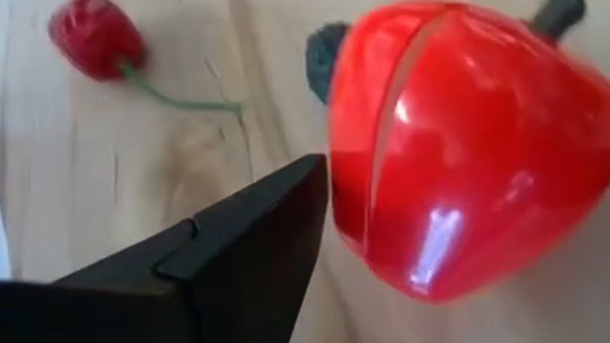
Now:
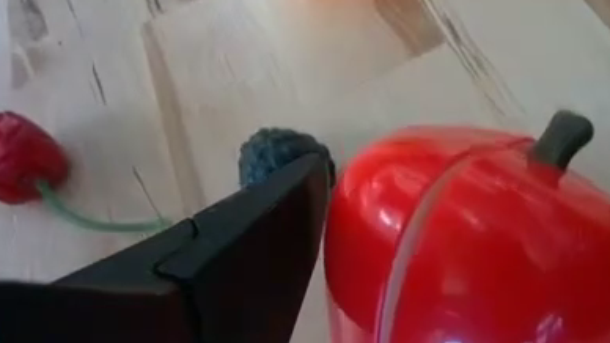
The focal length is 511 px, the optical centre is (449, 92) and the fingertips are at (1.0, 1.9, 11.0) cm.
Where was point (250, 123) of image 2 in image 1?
[315, 20]
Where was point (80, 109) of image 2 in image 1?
[158, 3]
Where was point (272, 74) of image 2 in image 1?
out of view
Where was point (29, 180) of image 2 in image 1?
[114, 59]
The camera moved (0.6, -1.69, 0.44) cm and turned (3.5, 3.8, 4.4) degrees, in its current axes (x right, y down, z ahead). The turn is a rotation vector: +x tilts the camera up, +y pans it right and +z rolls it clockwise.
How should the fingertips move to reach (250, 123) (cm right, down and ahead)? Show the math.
Match in image 1: (315, 20)
Lens distortion: small
Corrected for the turn = (315, 20) rotated by (-3.5, -3.8, -4.4) degrees = (275, 62)
Disparity in y = 62 - 123 = -61 px
Pixels from centre = 62 - 92 = -30 px
Depth = (focal length × move down - pixels from centre × move ahead) / disparity = (511 × (-1.69) - (-30) × 0.44) / (-61) = (-863.59 - (-13.2)) / (-61) = -850.39 / (-61) = 13.9 cm
Right of the camera = (x - centre x) × depth / focal length = (250 - 449) × 13.9 / 511 = -5.4 cm
Down from the camera = (y - centre y) × depth / focal length = (123 - 92) × 13.9 / 511 = 0.8 cm
Offset = (right, down, depth) - fingertips = (-5.4, 0.8, 13.9) - (1.0, 1.9, 11.0) = (-6.4, -1.1, 2.9) cm
Is that point where the fingertips would close? no
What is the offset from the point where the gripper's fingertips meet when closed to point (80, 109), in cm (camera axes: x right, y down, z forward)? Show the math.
Match in image 1: (158, 3)
Lens distortion: small
Corrected for the turn = (158, 3) rotated by (-3.5, -3.8, -4.4) degrees = (109, 56)
Disparity in y = 56 - 109 = -53 px
Pixels from centre = 56 - 92 = -36 px
Depth = (focal length × move down - pixels from centre × move ahead) / disparity = (511 × (-1.69) - (-36) × 0.44) / (-53) = (-863.59 - (-15.84)) / (-53) = -847.75 / (-53) = 16.0 cm
Right of the camera = (x - centre x) × depth / focal length = (80 - 449) × 16.0 / 511 = -11.6 cm
Down from the camera = (y - centre y) × depth / focal length = (109 - 92) × 16.0 / 511 = 0.5 cm
Offset = (right, down, depth) - fingertips = (-11.6, 0.5, 16.0) - (1.0, 1.9, 11.0) = (-12.6, -1.4, 5.0) cm
Is that point where the fingertips would close? no
